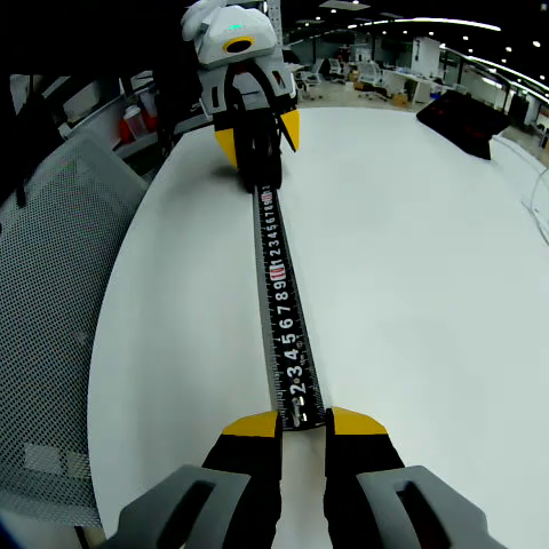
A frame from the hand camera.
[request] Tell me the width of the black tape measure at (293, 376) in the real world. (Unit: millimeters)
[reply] about 27 mm
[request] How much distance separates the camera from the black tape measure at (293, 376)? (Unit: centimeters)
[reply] about 12.8 cm
